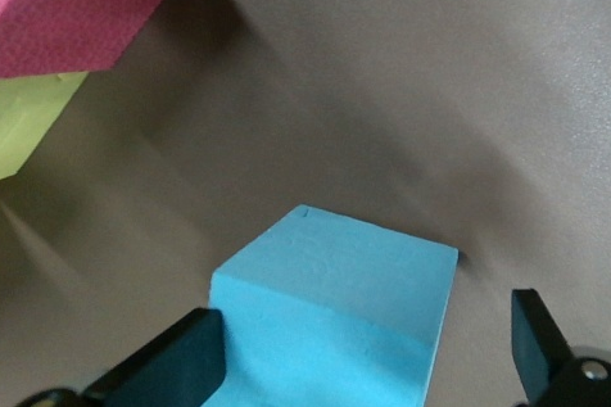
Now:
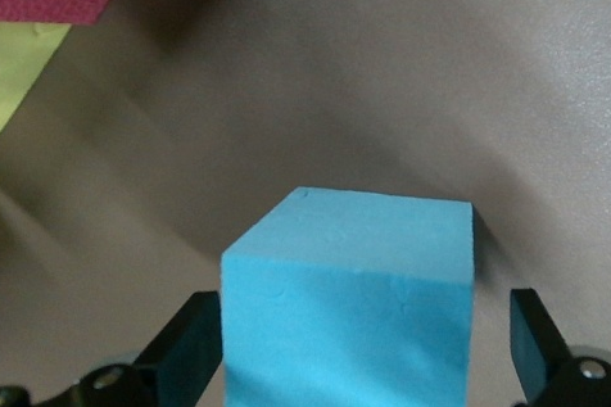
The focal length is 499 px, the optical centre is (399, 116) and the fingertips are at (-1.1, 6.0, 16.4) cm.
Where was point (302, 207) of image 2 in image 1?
[298, 228]
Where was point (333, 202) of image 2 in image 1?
[327, 227]
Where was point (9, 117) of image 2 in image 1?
[31, 152]
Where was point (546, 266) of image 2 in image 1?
[542, 258]
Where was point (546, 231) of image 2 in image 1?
[542, 226]
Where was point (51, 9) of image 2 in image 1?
[74, 60]
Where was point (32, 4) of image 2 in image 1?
[58, 58]
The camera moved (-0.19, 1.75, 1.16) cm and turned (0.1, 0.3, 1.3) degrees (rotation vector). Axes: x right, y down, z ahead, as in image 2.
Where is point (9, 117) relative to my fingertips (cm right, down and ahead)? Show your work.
Match in image 1: (31, 152)
Lens distortion: small
Corrected for the turn = (31, 152) rotated by (-0.1, -0.3, -1.3) degrees = (28, 161)
Disparity in y = 161 − 117 = 44 px
Pixels from centre = 161 − 116 = 45 px
Depth = (focal length × move down − pixels from centre × move ahead) / disparity = (499 × 1.75 − 45 × 1.16) / 44 = (873.25 − 52.2) / 44 = 821.05 / 44 = 18.7 cm
Right of the camera ≈ -14.8 cm
Down from the camera ≈ 0.0 cm
Offset = (right, down, depth) − fingertips = (-14.8, 0.0, 18.7) − (-1.1, 6.0, 16.4) = (-13.7, -6.0, 2.3) cm
Would closing now pinch that exact spot? no
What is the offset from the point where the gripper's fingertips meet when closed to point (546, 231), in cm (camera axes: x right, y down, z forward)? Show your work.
Match in image 1: (542, 226)
Lens distortion: small
Corrected for the turn = (542, 226) rotated by (-0.1, -0.3, -1.3) degrees = (542, 224)
Disparity in y = 224 − 231 = -7 px, too small to triangulate
Depth ≈ 16.6 cm
Right of the camera = (x − centre x) × depth / focal length = (546 − 399) × 16.6 / 499 = 4.9 cm
Down from the camera = (y − centre y) × depth / focal length = (231 − 116) × 16.6 / 499 = 3.8 cm
Offset = (right, down, depth) − fingertips = (4.9, 3.8, 16.6) − (-1.1, 6.0, 16.4) = (6.0, -2.2, 0.2) cm
Would closing now pinch that exact spot? no
